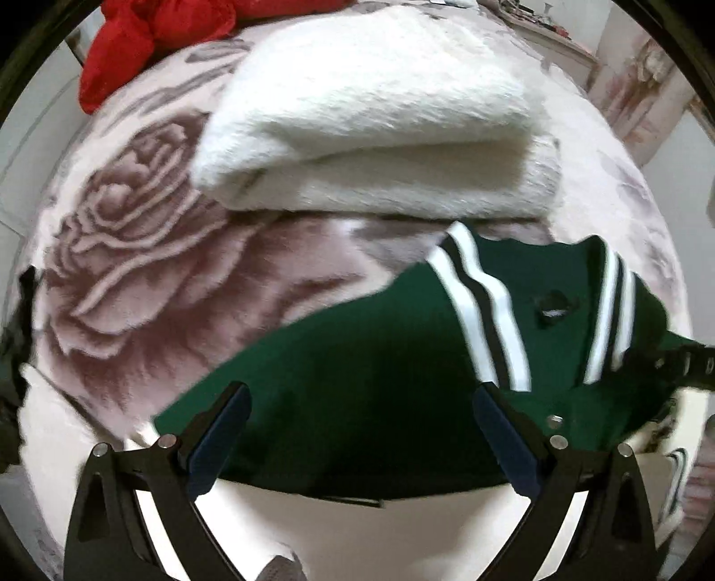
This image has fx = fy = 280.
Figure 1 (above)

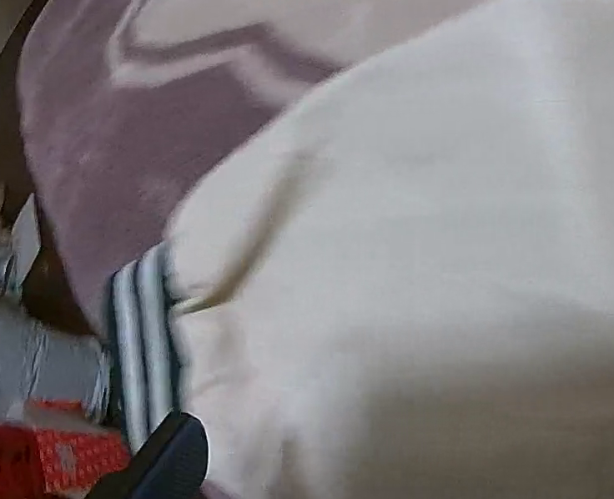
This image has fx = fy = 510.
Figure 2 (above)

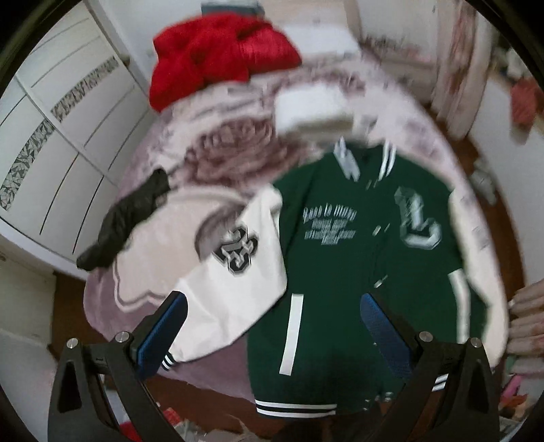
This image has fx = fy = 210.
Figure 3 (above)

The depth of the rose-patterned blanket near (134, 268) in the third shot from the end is 19 cm.
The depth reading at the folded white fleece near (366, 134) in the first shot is 12 cm.
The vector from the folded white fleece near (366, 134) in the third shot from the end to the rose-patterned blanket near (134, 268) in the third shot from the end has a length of 23 cm.
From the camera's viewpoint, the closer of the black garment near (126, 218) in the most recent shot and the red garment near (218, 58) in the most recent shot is the black garment.
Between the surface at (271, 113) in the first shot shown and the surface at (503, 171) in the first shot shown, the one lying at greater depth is the surface at (503, 171) in the first shot shown.
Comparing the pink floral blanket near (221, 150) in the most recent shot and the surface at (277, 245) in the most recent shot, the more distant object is the pink floral blanket near (221, 150) in the most recent shot.
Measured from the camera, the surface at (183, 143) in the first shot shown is 24 cm away.
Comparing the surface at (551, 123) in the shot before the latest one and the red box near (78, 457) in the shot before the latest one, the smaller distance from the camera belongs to the surface at (551, 123) in the shot before the latest one.
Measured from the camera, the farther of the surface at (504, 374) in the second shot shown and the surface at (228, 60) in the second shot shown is the surface at (228, 60) in the second shot shown.
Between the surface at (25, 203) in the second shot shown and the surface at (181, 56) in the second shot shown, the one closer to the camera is the surface at (181, 56) in the second shot shown.
